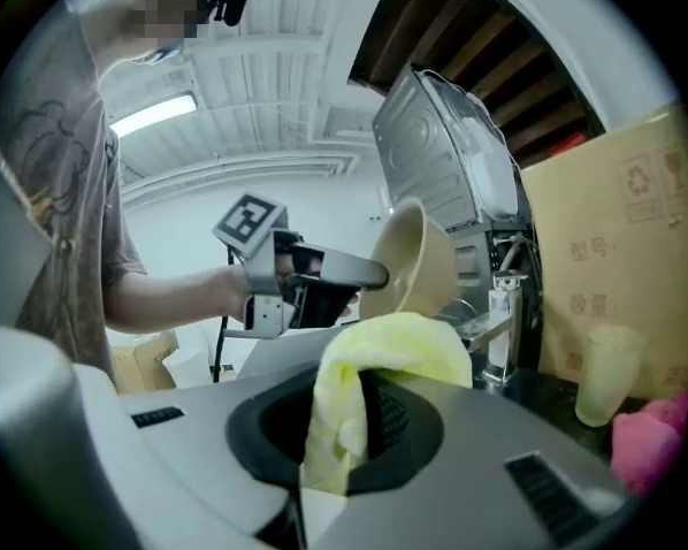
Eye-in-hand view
Operator: does point <269, 145> sit further than 73 cm away from the lens
Return a boolean.
Robot: True
Operator: How much extra depth does point <277, 161> have over point <491, 230>?
Robot: Point <277, 161> sits 129.3 cm further back.
Operator: What's the camera's distance to point <414, 242>?
Robot: Close to 16.1 cm.
Operator: If I'm looking through this camera, how far away is point <411, 384>?
Robot: 7.1 cm.
Operator: Estimate the distance from the camera to point <273, 329>.
Robot: Looks like 15.3 cm.
Operator: camera to point <209, 169> distance pls
Robot: Point <209, 169> sits about 153.1 cm away.
